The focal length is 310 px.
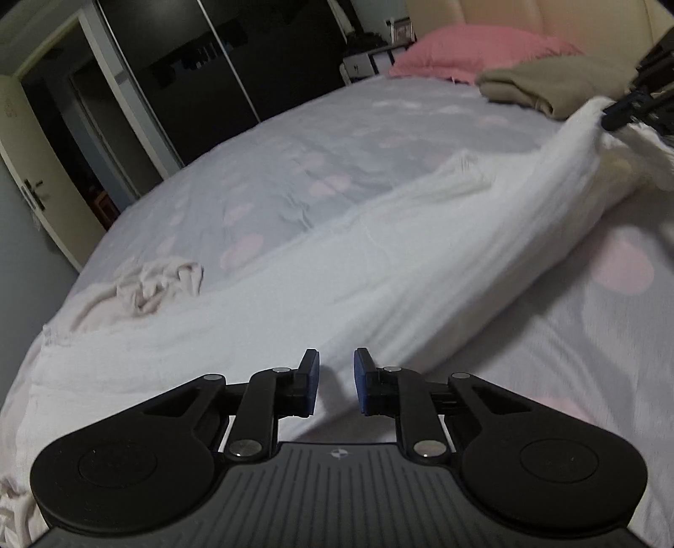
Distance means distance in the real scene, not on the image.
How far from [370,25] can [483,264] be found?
2.479 meters

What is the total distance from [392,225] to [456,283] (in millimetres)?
164

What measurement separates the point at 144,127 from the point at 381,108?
1.890m

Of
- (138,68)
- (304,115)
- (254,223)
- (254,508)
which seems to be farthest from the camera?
(138,68)

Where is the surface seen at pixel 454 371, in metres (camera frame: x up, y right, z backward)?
(-0.057, 0.075, -0.195)

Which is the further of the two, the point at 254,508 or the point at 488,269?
the point at 488,269

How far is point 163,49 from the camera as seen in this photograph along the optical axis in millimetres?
1503

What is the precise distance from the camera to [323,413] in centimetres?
16.5

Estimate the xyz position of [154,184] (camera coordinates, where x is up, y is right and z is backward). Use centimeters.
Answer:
(115.3, -212.3, -306.9)

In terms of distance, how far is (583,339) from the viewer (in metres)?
0.169

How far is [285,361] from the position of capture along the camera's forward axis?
237 mm

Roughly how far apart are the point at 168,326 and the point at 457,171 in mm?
383

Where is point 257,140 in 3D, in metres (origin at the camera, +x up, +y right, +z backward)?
(0.524, -0.301, -1.047)

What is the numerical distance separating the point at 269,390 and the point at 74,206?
252.3 cm

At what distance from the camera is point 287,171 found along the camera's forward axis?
24.47 inches

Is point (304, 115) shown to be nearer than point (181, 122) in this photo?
Yes

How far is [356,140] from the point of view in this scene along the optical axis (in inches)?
24.42

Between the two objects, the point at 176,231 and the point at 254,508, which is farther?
the point at 176,231

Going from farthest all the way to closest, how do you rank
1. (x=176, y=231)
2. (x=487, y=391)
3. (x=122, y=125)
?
(x=122, y=125)
(x=176, y=231)
(x=487, y=391)

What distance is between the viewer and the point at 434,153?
0.448 m

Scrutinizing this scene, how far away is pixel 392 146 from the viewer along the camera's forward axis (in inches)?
20.69

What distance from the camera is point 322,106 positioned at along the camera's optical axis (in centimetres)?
112.4

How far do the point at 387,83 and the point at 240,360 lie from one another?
122.1 centimetres
